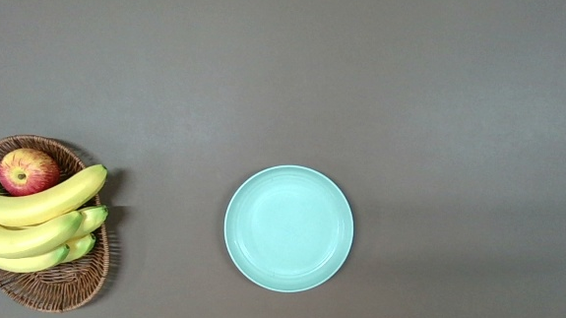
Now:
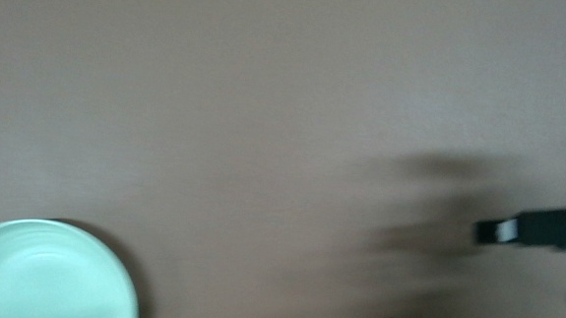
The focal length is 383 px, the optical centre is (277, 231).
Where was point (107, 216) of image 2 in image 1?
[337, 171]
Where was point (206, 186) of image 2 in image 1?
[408, 159]
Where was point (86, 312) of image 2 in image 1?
[311, 235]
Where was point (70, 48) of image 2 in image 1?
[334, 51]
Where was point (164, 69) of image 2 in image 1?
[396, 72]
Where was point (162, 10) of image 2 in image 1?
[403, 30]
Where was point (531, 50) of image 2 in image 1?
out of view
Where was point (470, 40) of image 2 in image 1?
out of view
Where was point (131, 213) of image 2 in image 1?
[354, 171]
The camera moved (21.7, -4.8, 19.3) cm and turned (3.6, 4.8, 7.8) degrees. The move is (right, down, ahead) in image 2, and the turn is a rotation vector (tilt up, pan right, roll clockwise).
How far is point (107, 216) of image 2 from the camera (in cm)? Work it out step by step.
In image 1: (337, 171)
Lens distortion: small
With the camera's turn undone = (337, 171) rotated by (-3.6, -4.8, -7.8) degrees = (297, 191)
Disparity in x = 297 - 107 = 190 px
Pixels from centre = 297 - 277 = 20 px
Depth = (focal length · move right - pixels from centre · move ahead) / disparity = (383 · 21.7 - 20 · 19.3) / 190 = (8311.1 - 386) / 190 = 7925.1 / 190 = 41.7 cm
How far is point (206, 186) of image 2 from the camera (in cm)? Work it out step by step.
In image 1: (408, 159)
Lens distortion: small
With the camera's turn undone = (408, 159) rotated by (-3.6, -4.8, -7.8) degrees = (363, 171)
Disparity in x = 363 - 206 = 157 px
Pixels from centre = 363 - 277 = 86 px
Depth = (focal length · move right - pixels from centre · move ahead) / disparity = (383 · 21.7 - 86 · 19.3) / 157 = (8311.1 - 1659.8) / 157 = 6651.3 / 157 = 42.4 cm
